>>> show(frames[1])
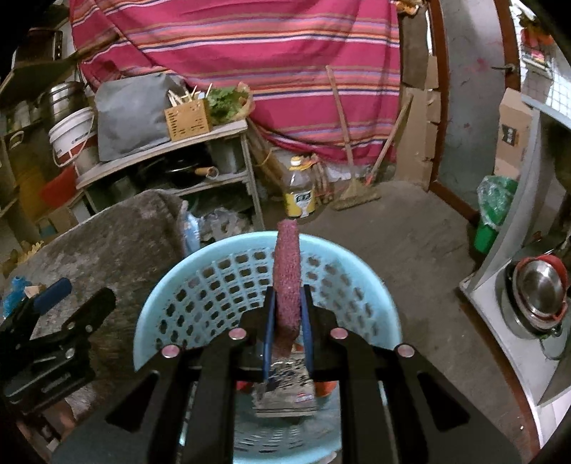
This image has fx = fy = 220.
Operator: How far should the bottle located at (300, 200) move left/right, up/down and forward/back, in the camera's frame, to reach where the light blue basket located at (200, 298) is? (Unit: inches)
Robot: Left by 6.9 in; down by 9.7 in; back by 30.8 in
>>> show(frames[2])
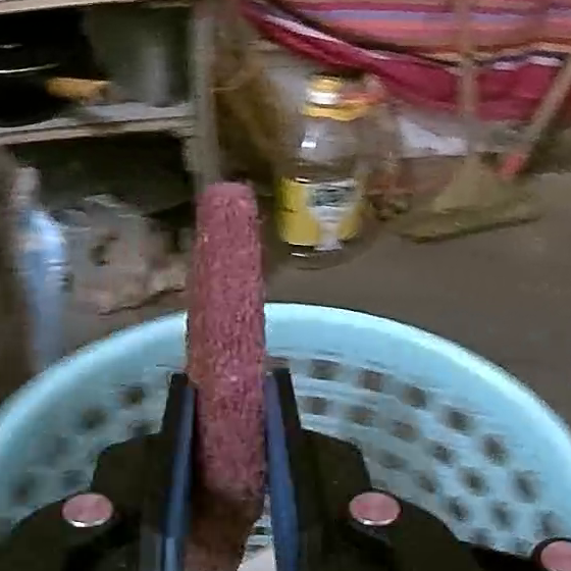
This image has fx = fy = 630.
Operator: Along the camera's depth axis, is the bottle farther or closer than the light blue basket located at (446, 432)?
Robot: Farther
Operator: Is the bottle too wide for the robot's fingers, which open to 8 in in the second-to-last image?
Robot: No
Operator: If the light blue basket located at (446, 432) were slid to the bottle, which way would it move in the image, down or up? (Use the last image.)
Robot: Up
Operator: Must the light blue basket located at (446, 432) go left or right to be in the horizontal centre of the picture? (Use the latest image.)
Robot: Left
